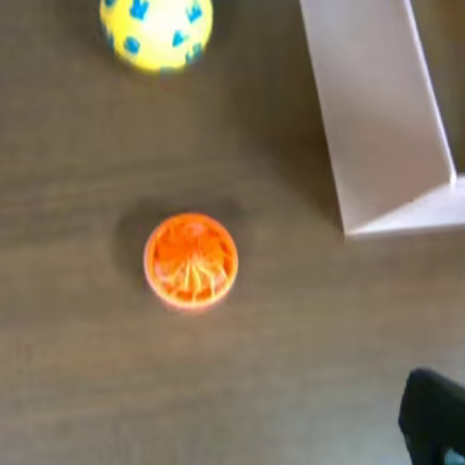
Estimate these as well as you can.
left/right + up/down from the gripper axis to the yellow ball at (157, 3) left 0.6 inches, up 2.9 inches
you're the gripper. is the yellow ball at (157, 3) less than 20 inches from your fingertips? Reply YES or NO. YES
